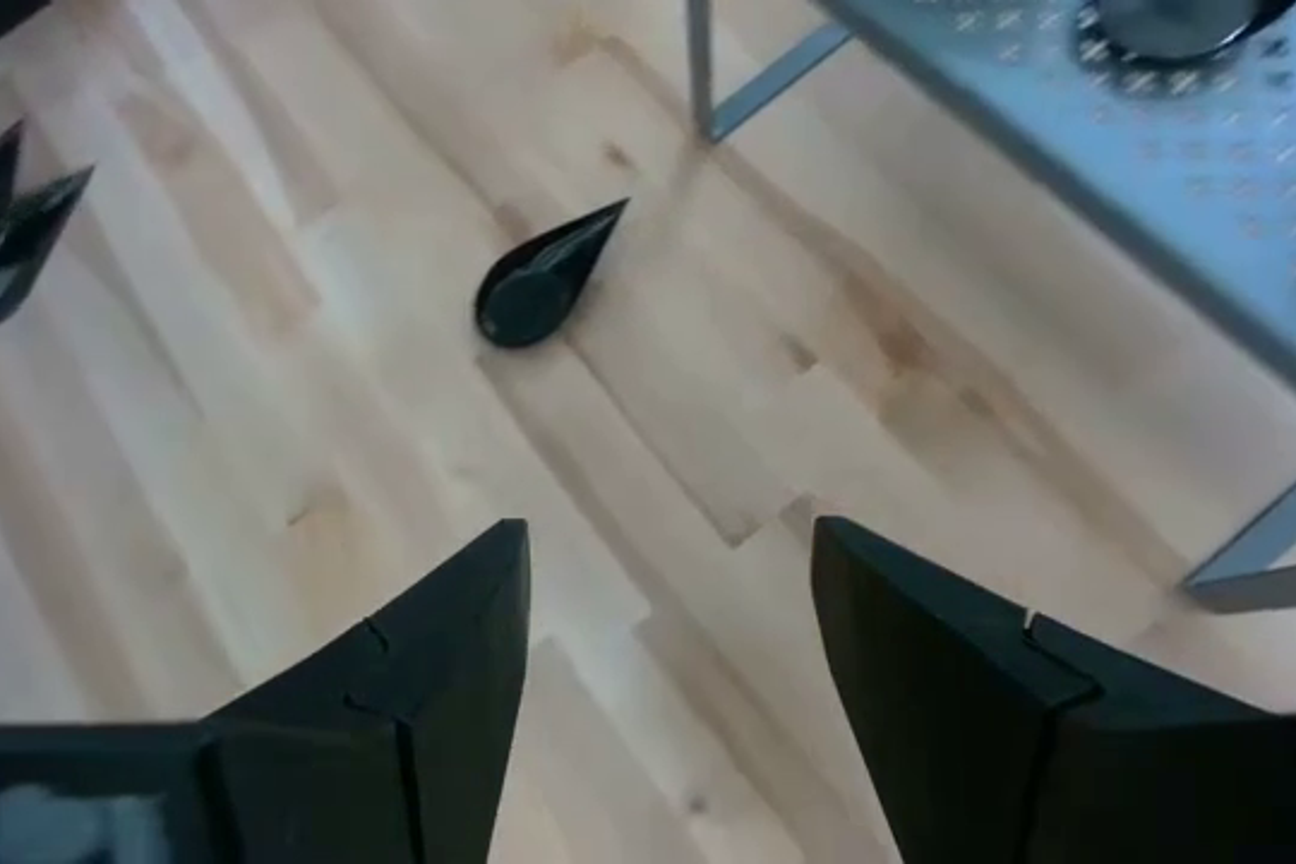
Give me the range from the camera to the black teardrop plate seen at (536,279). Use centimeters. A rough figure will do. About 39 centimeters
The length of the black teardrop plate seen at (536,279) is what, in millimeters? About 96 millimeters
